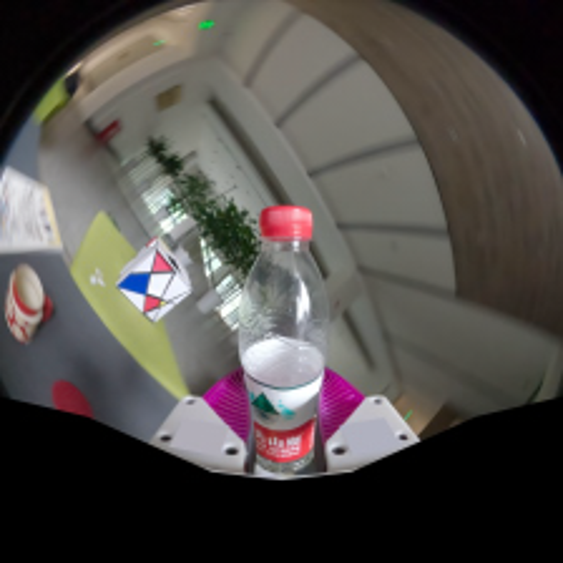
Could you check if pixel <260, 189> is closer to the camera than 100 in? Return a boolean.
False
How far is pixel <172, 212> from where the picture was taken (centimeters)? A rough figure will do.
Roughly 515 cm.
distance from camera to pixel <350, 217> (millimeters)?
3741 mm or so.
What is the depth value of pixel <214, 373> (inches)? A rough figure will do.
83 in.
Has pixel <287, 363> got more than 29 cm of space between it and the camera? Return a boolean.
False
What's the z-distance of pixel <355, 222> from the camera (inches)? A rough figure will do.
The depth is 147 in.
